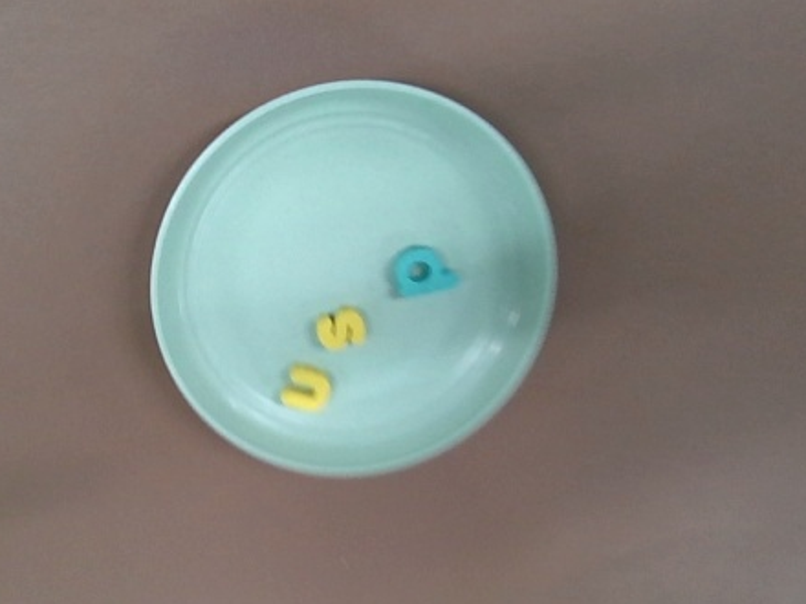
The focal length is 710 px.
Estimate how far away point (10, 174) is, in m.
0.323
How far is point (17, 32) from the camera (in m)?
0.298
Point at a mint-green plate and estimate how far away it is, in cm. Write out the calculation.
Position in the image: (292, 218)
Edge pixels: (151, 278), (555, 278)
Apparent size = 555 - 151 = 404 px
Physical size ~ 19.8 cm
Distance = focal length * physical size / apparent size = 710 * 19.8 / 404 = 34.8 cm
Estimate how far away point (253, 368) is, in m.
0.376
